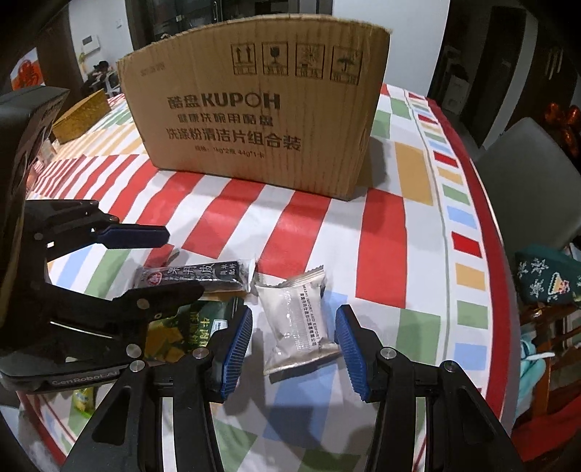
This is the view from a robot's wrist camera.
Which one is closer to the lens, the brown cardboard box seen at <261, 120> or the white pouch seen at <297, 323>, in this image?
the white pouch
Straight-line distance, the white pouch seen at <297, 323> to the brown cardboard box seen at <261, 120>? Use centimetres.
approximately 13.9cm
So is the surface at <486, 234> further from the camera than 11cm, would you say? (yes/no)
yes
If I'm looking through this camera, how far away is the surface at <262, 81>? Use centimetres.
approximately 11.4cm
